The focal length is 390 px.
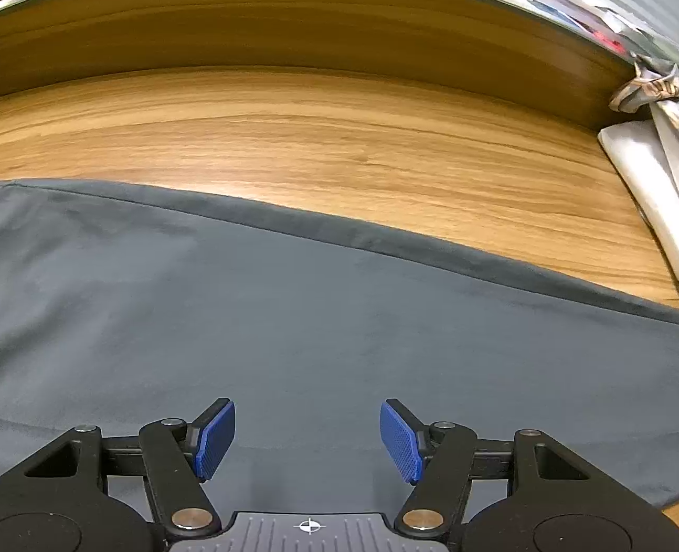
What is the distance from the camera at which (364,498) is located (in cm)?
17.9

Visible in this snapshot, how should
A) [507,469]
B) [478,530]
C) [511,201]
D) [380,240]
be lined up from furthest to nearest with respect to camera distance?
[511,201], [380,240], [507,469], [478,530]

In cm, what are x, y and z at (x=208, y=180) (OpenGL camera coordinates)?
(-10.8, 8.1, -30.4)

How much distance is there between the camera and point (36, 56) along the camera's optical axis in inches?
11.99

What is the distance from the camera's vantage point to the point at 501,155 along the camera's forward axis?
0.391 m

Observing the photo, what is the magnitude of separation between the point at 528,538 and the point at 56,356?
24.3 cm

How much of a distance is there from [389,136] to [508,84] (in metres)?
0.222

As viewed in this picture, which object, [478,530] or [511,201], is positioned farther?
[511,201]

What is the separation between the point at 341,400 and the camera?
20.5 centimetres

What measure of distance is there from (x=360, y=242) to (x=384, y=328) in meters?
0.061

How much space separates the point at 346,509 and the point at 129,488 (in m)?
0.111

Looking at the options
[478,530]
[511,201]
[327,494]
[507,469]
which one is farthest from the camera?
[511,201]

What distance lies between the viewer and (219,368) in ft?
0.665

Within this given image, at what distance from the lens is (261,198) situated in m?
0.303

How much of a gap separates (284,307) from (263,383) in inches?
1.88

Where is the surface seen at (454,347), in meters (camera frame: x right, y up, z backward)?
(0.072, -0.043, -0.230)

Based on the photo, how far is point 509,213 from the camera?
0.345m

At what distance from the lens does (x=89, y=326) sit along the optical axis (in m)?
0.198

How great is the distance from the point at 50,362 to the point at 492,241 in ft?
1.145

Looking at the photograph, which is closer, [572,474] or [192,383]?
[572,474]

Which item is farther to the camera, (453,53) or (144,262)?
(453,53)

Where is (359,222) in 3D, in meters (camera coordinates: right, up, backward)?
(0.014, 0.037, -0.265)

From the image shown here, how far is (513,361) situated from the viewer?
0.232m
